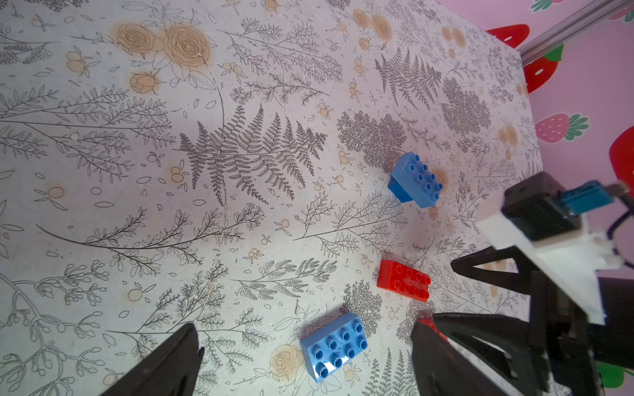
Query: To nudge the top blue brick seen at [414, 183] with the gripper, which way should the gripper head, right or left, from the camera's view?
Result: right
Query: If the camera pans steadily, which direction, left or right, keeps the top blue brick seen at [414, 183] in view the longest?
Result: right
